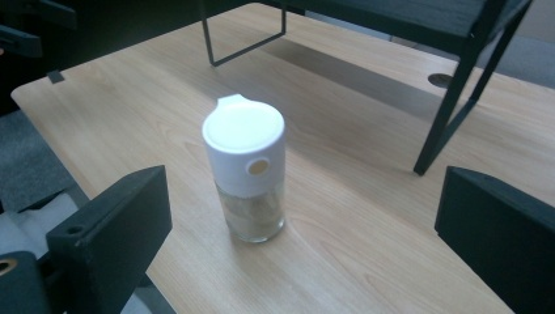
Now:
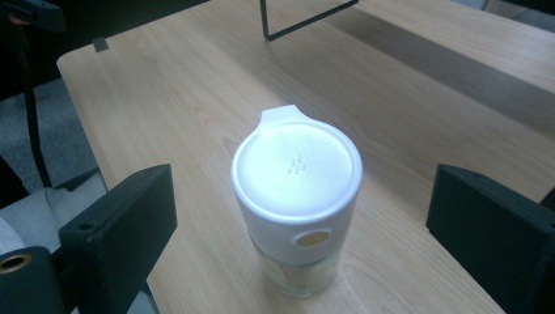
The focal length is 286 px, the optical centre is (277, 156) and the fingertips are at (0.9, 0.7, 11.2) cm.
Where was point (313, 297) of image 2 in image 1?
[269, 242]
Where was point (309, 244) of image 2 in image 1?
[257, 172]
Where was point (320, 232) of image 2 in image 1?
[262, 160]
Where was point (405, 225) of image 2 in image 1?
[332, 187]
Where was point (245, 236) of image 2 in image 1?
[212, 210]
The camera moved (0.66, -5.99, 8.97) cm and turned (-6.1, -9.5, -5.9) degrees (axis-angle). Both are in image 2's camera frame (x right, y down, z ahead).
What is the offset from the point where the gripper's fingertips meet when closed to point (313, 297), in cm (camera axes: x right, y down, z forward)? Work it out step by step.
Same point in image 1: (269, 242)
Lens distortion: small
With the camera's turn undone = (269, 242) rotated by (6.1, 9.5, 5.9) degrees = (309, 211)
Shift in y = 211 − 297 = -86 px
Pixels from centre = 211 − 156 = 55 px
Depth = (focal length × move down − pixels from centre × move ahead) ÷ shift = (286 × (-5.99) − 55 × 8.97) ÷ (-86) = (-1713.14 − 493.35) ÷ (-86) = -2206.49 ÷ (-86) = 25.7 cm
Right of the camera = (x − centre x) × depth ÷ focal length = (313 − 277) × 25.7 ÷ 286 = 3.2 cm
Down from the camera = (y − centre y) × depth ÷ focal length = (297 − 156) × 25.7 ÷ 286 = 12.7 cm
Offset = (right, down, depth) − fingertips = (3.2, 12.7, 25.7) − (0.9, 0.7, 11.2) = (2.3, 12.0, 14.5) cm
Is that point where the fingertips would close? no
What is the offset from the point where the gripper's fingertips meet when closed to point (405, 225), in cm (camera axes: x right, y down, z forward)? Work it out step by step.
Same point in image 1: (332, 187)
Lens distortion: small
With the camera's turn undone = (332, 187) rotated by (6.1, 9.5, 5.9) degrees = (381, 165)
Shift in y = 165 − 225 = -60 px
Pixels from centre = 165 − 156 = 9 px
Depth = (focal length × move down − pixels from centre × move ahead) ÷ shift = (286 × (-5.99) − 9 × 8.97) ÷ (-60) = (-1713.14 − 80.73) ÷ (-60) = -1793.87 ÷ (-60) = 29.9 cm
Right of the camera = (x − centre x) × depth ÷ focal length = (405 − 277) × 29.9 ÷ 286 = 13.4 cm
Down from the camera = (y − centre y) × depth ÷ focal length = (225 − 156) × 29.9 ÷ 286 = 7.2 cm
Offset = (right, down, depth) − fingertips = (13.4, 7.2, 29.9) − (0.9, 0.7, 11.2) = (12.5, 6.5, 18.7) cm
Is that point where the fingertips would close? no
